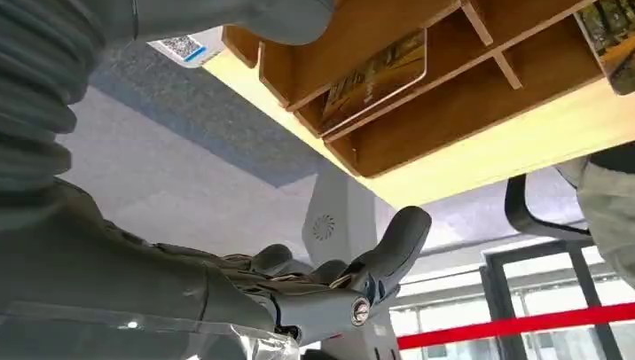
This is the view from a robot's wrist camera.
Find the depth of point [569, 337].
2.427 metres
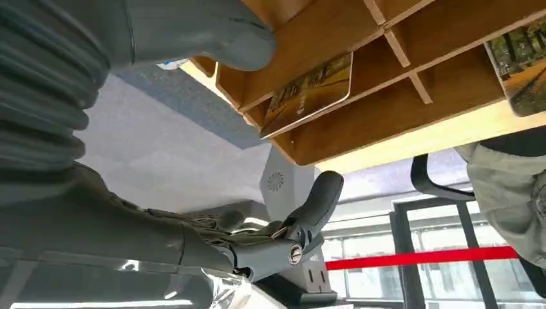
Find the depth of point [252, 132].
2.020 metres
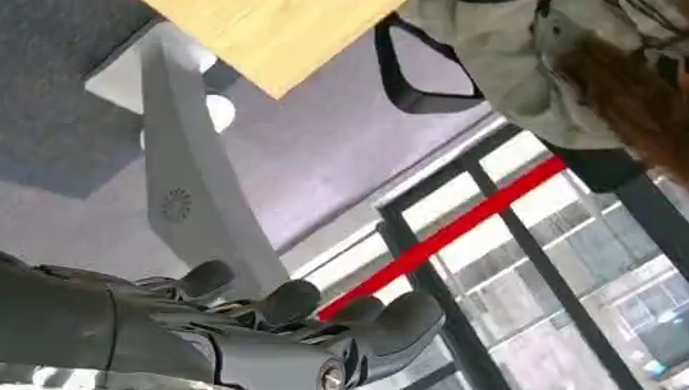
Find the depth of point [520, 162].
3.286 metres
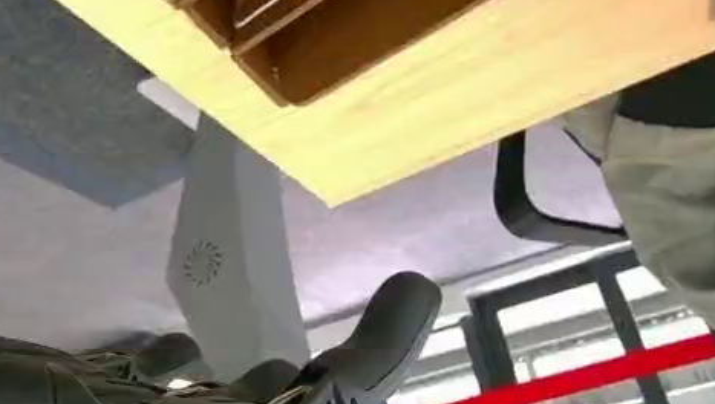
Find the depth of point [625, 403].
2.824 metres
